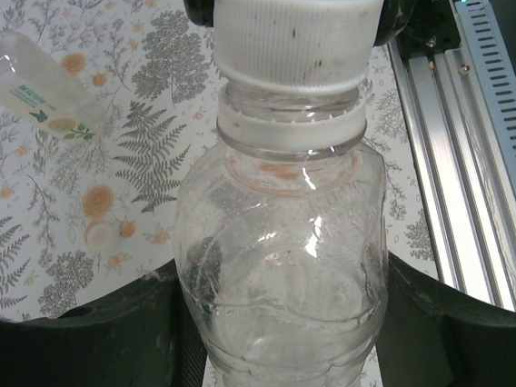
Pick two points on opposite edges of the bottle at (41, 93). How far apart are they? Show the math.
Physical size ≈ 6.8 cm
Endpoints: (22, 117), (63, 69)
Size in the image = √((63 − 22)² + (117 − 69)²) = 63 px
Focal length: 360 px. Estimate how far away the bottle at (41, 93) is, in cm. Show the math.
Depth = focal length × physical size / size in the image = 360 × 6.8 / 63 = 38.9 cm
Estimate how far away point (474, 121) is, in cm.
39.3
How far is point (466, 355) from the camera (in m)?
0.065
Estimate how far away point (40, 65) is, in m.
0.357
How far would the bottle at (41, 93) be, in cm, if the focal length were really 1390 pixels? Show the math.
Depth = focal length × physical size / size in the image = 1390 × 6.8 / 63 = 150.0 cm
